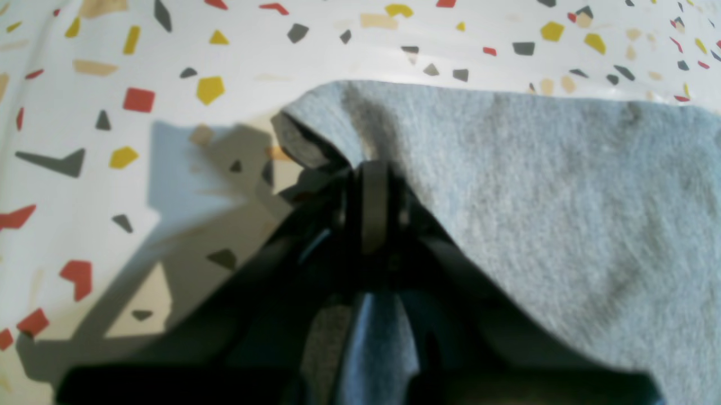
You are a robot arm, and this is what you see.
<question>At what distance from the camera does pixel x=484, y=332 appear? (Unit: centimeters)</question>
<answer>5.6 cm.</answer>
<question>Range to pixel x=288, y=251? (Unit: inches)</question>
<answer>3.0 in.</answer>
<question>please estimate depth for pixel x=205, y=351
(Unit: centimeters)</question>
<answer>5.1 cm.</answer>
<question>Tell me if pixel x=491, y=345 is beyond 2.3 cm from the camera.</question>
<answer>Yes.</answer>
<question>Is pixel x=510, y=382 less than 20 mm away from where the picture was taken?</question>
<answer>No.</answer>
